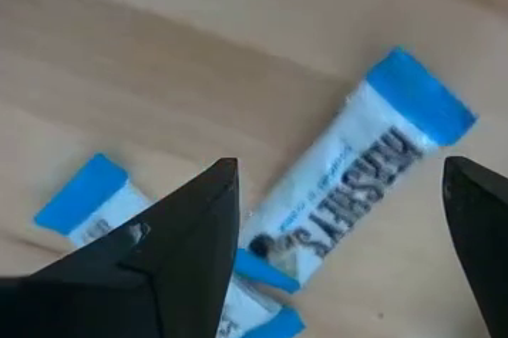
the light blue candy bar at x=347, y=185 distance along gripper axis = 28 millimeters
